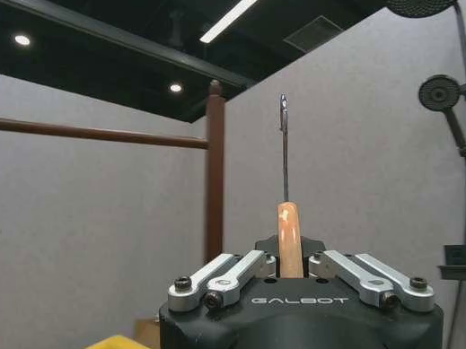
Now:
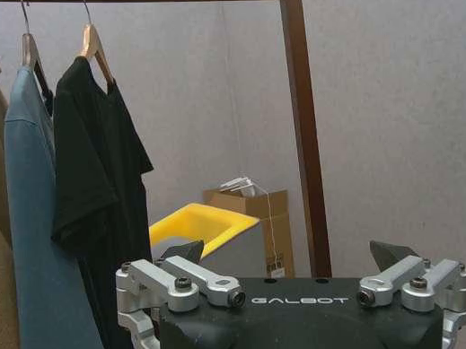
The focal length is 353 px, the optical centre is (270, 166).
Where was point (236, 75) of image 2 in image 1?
[194, 200]
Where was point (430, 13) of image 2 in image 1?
[368, 169]
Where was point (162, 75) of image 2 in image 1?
[118, 191]
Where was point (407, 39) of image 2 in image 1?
[348, 189]
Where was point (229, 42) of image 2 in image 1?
[193, 168]
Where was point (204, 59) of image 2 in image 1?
[165, 181]
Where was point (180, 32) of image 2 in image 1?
[146, 153]
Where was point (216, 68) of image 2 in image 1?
[176, 190]
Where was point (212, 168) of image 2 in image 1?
[152, 294]
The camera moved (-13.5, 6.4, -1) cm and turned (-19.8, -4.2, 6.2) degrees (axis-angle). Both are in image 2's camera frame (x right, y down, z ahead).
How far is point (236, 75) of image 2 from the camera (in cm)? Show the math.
Same point in image 1: (194, 200)
Lens distortion: small
Without the rotation = (194, 200) rotated by (19.8, 4.2, -6.2) degrees = (217, 83)
Parallax in x = 217 - 236 = -19 px
Pixels from centre = 217 - 270 = -53 px
Depth = (focal length × move right - pixels from centre × move ahead) / parallax = (353 × (-13.5) - (-53) × (-1)) / (-19) = (-4765.5 - 53) / (-19) = -4818.5 / (-19) = 253.6 cm
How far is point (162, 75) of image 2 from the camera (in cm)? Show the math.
Same point in image 1: (118, 191)
Lens distortion: small
Without the rotation = (118, 191) rotated by (19.8, 4.2, -6.2) degrees = (141, 83)
Parallax in x = 141 - 162 = -21 px
Pixels from centre = 141 - 270 = -129 px
Depth = (focal length × move right - pixels from centre × move ahead) / parallax = (353 × (-13.5) - (-129) × (-1)) / (-21) = (-4765.5 - 129) / (-21) = -4894.5 / (-21) = 233.1 cm
